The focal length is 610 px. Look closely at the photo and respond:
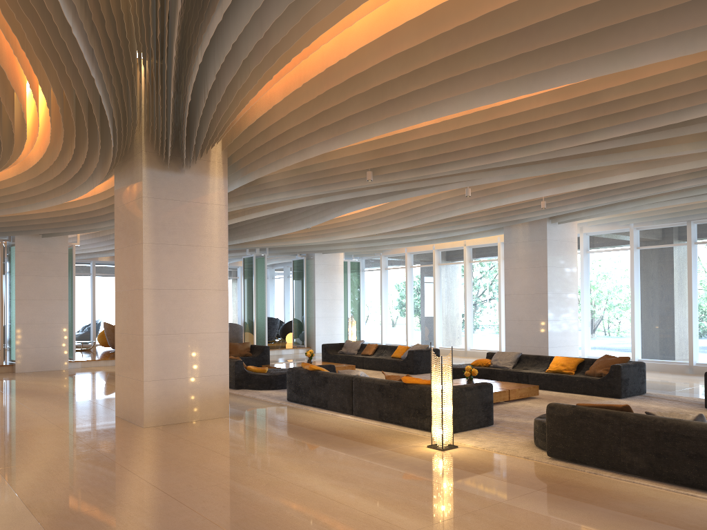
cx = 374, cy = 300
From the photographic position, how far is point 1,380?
1402cm

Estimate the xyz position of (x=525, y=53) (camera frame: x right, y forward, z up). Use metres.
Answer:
(1.30, 5.25, 2.12)

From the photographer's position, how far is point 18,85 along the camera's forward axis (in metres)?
6.76

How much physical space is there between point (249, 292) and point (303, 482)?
15.6 meters

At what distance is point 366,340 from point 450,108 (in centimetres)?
1784

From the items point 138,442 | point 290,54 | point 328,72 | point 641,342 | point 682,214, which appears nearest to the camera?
point 290,54

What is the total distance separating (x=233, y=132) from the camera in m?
8.40

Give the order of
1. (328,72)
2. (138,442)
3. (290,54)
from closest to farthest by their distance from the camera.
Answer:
(290,54) < (328,72) < (138,442)

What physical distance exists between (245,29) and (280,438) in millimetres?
4637

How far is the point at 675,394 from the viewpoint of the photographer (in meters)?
10.9

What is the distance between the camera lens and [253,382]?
11.8 m

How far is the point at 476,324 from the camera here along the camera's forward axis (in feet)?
63.2

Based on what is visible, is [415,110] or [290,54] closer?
[290,54]

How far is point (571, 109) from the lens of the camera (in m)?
6.78

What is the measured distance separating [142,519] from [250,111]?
16.6 ft

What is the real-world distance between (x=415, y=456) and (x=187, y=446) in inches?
105

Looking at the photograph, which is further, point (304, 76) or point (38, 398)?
point (38, 398)

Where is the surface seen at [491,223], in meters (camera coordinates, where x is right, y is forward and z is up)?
(2.70, 14.18, 1.77)

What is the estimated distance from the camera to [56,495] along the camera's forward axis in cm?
528

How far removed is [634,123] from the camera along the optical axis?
22.2 ft

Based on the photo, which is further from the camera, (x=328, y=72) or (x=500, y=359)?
(x=500, y=359)

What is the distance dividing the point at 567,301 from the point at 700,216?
3.39 m

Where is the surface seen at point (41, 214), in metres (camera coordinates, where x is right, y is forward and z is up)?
(-7.78, 14.31, 2.00)
